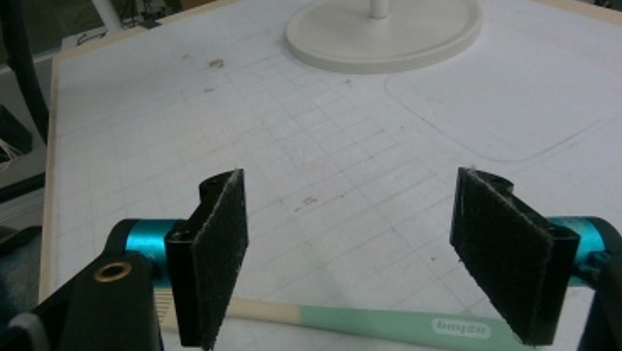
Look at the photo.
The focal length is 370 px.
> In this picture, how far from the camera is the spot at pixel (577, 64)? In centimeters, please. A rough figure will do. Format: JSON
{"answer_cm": 30}
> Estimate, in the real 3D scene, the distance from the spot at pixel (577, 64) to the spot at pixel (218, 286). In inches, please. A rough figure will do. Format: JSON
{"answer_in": 14}
